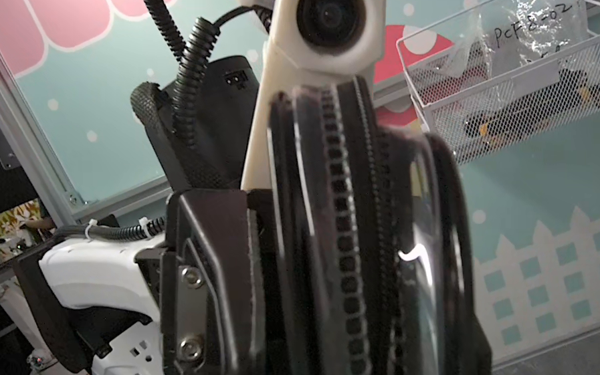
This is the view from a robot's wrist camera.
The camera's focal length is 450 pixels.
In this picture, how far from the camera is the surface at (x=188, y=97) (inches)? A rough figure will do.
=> 9 inches
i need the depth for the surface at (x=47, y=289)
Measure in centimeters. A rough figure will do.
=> 42 centimeters
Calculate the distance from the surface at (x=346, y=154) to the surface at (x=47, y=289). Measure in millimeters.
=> 427 millimeters
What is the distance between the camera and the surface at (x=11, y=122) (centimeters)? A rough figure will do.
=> 71 centimeters
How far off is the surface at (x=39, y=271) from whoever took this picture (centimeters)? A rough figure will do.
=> 43 centimeters
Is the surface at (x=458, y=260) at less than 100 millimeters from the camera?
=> Yep
